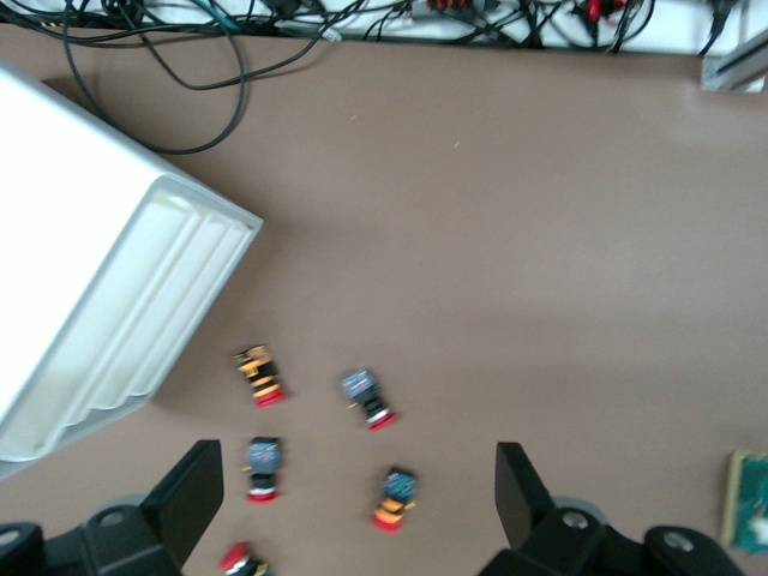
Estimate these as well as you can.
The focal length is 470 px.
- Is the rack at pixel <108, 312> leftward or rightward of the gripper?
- Looks like left.
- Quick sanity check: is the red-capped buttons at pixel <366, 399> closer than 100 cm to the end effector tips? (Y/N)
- Y
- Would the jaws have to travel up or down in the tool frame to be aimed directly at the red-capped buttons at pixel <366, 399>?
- The gripper should go down.
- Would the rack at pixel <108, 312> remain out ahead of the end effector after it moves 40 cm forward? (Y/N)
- N
